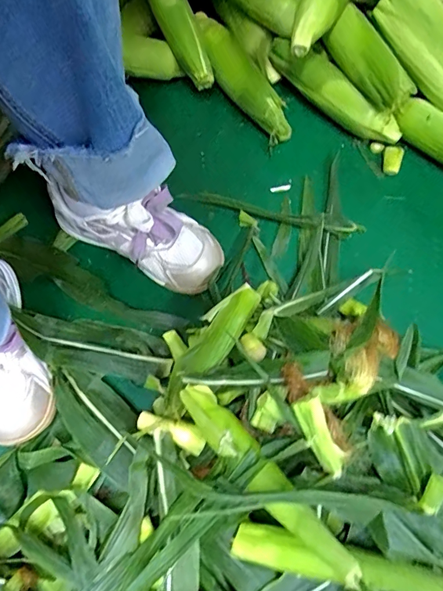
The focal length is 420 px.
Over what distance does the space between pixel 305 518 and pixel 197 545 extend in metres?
0.124

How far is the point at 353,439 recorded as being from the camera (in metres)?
0.375

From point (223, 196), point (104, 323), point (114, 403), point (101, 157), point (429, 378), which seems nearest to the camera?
point (101, 157)

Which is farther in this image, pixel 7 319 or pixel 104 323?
pixel 104 323

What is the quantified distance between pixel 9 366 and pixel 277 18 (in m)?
0.581

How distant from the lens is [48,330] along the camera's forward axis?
0.514 m

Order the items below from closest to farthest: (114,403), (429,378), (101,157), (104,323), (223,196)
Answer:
(101,157)
(429,378)
(114,403)
(104,323)
(223,196)

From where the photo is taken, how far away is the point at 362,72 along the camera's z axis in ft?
1.865

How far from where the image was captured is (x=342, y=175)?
0.628 meters

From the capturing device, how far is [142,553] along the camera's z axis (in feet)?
1.323

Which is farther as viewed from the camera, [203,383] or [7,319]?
[203,383]

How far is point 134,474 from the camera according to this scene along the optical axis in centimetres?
42.5

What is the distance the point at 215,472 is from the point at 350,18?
1.928 feet

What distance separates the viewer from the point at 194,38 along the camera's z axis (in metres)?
0.594

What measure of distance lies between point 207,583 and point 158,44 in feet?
2.285

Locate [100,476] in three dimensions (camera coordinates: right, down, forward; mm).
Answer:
(-137, 203, 469)

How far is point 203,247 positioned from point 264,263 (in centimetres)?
9.2

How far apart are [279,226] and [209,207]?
0.339 feet

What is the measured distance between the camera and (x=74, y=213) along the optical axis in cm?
50.3

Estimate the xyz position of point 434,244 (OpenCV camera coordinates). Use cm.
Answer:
(30.5, -7.3, 59.9)

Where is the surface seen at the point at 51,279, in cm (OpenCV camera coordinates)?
(-22.2, -2.1, 54.6)

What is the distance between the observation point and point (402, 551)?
339 mm
